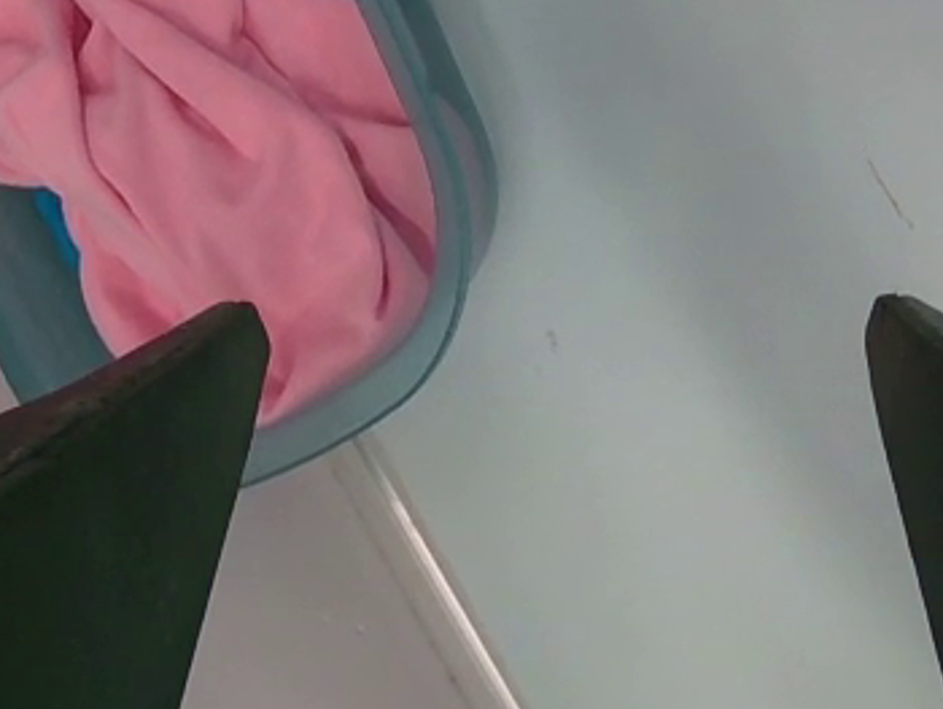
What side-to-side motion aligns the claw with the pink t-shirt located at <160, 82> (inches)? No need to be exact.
About 5 inches left, I think.
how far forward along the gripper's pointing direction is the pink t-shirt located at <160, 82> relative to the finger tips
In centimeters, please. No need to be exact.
Approximately 18 centimeters.
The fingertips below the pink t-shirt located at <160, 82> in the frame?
Yes.
